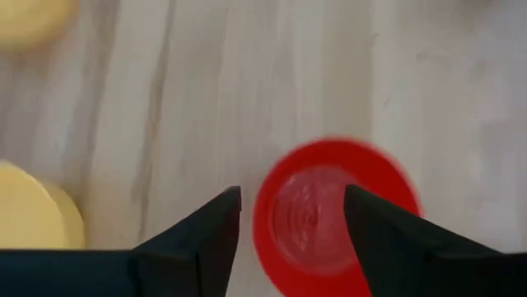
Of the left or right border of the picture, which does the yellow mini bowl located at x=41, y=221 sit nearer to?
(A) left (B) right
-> (A)
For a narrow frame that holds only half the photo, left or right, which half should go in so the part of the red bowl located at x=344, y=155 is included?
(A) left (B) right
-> (B)
